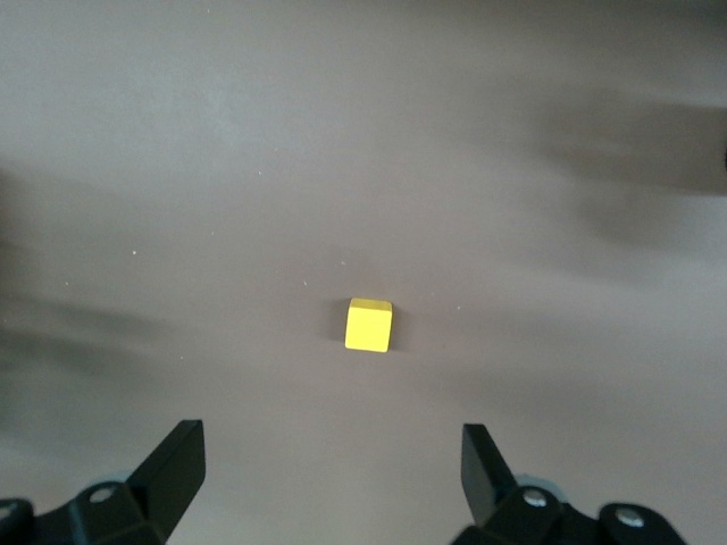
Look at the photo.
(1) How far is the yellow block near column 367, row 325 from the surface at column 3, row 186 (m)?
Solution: 0.483
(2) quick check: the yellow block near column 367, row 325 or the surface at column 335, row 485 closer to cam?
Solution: yellow block near column 367, row 325
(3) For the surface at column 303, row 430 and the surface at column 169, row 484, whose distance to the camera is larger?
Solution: surface at column 303, row 430
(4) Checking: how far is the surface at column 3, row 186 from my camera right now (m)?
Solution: 0.541
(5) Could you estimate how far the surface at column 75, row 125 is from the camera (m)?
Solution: 0.523
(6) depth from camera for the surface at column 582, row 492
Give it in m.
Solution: 0.582
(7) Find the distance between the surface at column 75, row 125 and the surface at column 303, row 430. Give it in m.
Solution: 0.475
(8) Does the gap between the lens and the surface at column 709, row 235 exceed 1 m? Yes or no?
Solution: no
